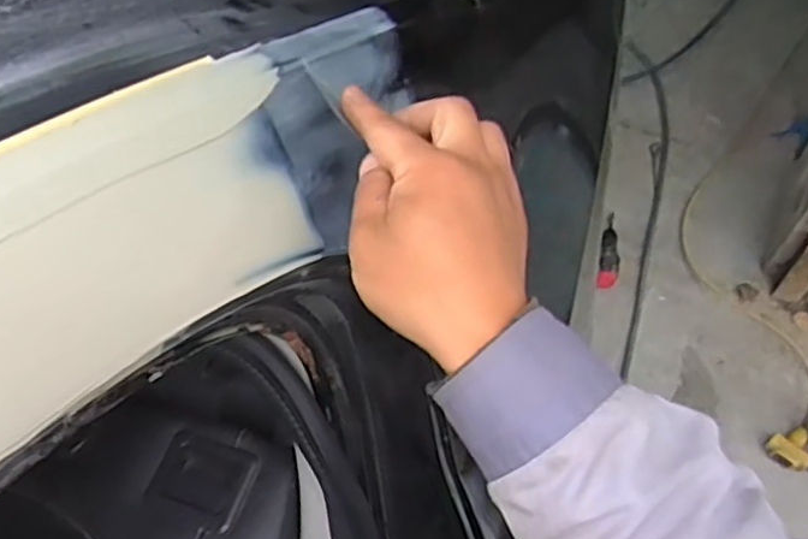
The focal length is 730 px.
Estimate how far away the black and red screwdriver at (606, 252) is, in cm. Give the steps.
Edges: (611, 214), (603, 290)
True size across the line of sight ≈ 17.1 cm
Size in pixels = √((611 - 603)² + (290 - 214)²) = 76 px
Distance from the camera = focal length · true size / size in pixels = 730 · 17.1 / 76 = 164.3 cm
